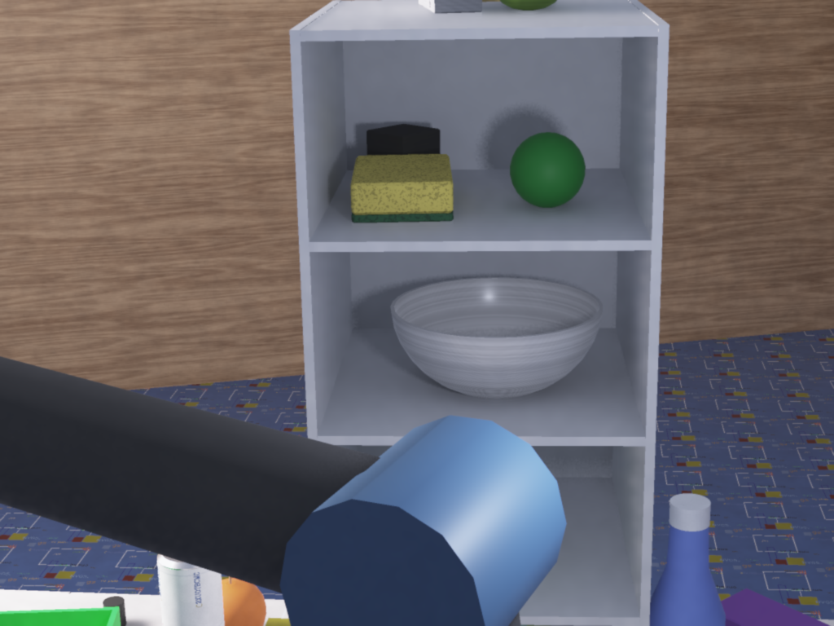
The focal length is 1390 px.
Distance of the spot at (x=322, y=9) from camera < 700 mm? no
What distance is the ball at (x=547, y=169) from the camera at? 1017 mm
Report the depth value at the bowl at (x=497, y=317). 1162 mm
Work out how far the sponge at (x=401, y=188) is from the ball at (x=547, y=169). 108 mm
How distant is the bowl at (x=497, y=317) from the spot at (x=594, y=494)? 200 mm
At what distance from the camera does the sponge at (x=401, y=188) appear? 1006 mm
Of the spot at (x=594, y=494) and the spot at (x=530, y=140), which has the smaller depth? the spot at (x=530, y=140)
